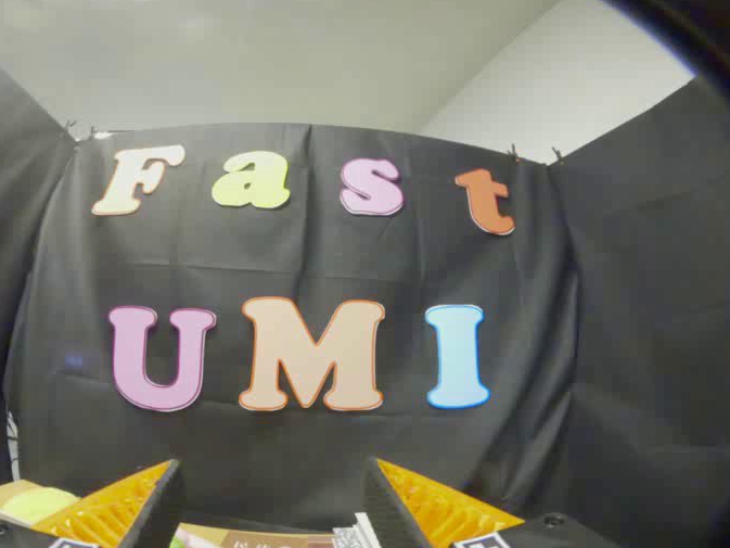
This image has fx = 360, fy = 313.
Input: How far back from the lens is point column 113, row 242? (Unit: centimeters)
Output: 92.4
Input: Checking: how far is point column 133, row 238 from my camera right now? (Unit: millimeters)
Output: 944
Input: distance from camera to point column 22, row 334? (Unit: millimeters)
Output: 695
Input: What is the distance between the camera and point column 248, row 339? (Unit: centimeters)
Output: 86.6
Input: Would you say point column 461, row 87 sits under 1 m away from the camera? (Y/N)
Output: N.
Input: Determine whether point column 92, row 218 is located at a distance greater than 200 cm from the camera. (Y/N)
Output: N.
